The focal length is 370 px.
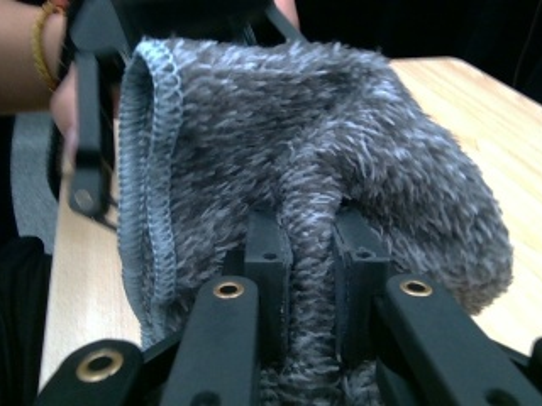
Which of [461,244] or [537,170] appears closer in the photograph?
[461,244]

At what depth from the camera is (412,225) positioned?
0.094 meters

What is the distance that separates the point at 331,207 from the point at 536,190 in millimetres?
362

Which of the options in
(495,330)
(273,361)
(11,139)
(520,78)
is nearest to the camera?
(273,361)

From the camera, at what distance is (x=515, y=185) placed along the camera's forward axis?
0.360 m

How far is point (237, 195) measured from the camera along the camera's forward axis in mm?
92

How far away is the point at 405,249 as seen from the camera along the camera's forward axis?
9.5cm

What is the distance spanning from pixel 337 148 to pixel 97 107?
0.081 metres

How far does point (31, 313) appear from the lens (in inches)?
10.98

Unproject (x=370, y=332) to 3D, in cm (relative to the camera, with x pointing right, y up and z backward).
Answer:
(2.1, -2.7, -7.7)

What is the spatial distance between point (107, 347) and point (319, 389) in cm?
4.6

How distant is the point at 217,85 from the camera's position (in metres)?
0.082

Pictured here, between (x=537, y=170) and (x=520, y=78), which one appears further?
(x=520, y=78)

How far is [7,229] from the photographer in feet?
1.376

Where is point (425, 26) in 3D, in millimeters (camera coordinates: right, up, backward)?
(491, 562, -1161)

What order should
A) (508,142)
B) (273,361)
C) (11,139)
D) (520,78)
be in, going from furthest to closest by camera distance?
1. (520,78)
2. (508,142)
3. (11,139)
4. (273,361)

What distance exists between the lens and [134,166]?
0.295ft

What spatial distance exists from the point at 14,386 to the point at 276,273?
275 millimetres

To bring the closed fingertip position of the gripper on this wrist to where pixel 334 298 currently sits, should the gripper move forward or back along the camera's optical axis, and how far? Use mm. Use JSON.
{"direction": "back", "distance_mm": 28}

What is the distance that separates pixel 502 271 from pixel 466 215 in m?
0.019

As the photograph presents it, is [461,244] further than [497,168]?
No

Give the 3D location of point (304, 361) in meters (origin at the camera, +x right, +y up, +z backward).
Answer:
(0.007, -0.035, -0.081)

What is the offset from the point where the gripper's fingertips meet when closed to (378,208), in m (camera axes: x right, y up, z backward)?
(0.018, 0.005, 0.020)

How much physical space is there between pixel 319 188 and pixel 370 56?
0.036 meters

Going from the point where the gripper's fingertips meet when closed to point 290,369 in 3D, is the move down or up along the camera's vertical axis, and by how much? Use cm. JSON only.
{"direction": "down", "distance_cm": 3.0}

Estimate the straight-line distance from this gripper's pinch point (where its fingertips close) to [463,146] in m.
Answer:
0.366

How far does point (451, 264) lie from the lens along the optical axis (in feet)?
0.312
